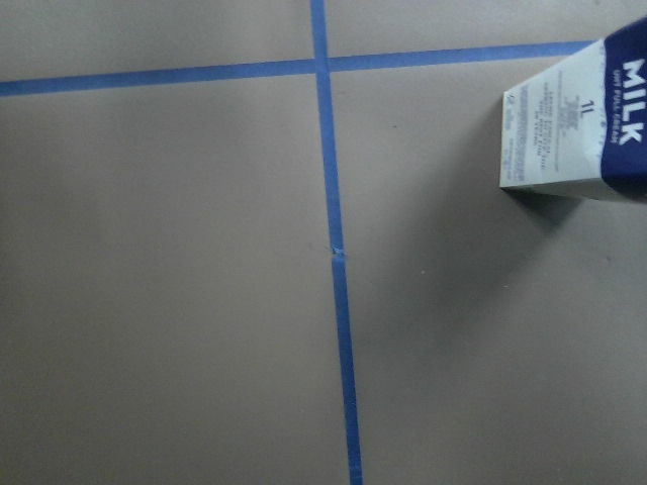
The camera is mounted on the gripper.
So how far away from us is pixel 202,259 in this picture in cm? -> Looks like 33.5 cm.
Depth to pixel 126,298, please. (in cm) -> Approximately 33.3 cm.
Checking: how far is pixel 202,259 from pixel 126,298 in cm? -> Close to 6.0 cm.
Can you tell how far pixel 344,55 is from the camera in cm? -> It's roughly 33.1 cm from the lens.
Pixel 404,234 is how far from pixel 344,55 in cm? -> Straight line: 13.5 cm.
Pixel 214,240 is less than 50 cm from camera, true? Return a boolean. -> true
